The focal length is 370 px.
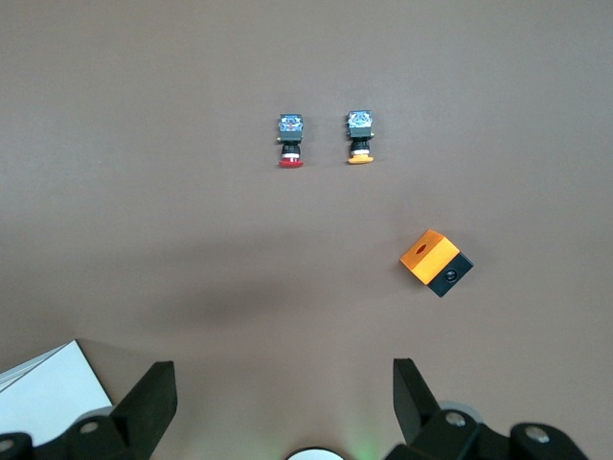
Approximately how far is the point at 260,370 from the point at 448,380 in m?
0.340

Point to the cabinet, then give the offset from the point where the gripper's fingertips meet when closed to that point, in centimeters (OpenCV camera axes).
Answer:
(43, 399), offset (-38.2, 18.8, 38.0)

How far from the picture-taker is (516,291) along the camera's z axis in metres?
0.634

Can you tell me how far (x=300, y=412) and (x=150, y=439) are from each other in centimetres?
60.8

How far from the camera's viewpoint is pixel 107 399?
66.2cm

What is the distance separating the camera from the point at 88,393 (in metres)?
0.628

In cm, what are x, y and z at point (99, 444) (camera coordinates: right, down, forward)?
(-5.5, 5.6, 9.7)

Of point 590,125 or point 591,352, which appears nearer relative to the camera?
point 590,125

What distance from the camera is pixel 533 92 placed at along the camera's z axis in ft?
1.898

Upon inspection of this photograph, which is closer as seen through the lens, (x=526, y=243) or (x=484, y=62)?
(x=484, y=62)

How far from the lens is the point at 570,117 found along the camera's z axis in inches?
23.02

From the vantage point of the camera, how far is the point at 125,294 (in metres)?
0.639

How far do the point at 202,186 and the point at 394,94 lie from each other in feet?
1.115

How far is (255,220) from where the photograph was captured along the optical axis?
616 millimetres

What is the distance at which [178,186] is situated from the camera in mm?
607

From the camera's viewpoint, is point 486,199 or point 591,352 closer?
point 486,199

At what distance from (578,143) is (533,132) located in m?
0.076

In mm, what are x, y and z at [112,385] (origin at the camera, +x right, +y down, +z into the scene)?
(-357, 280, 668)
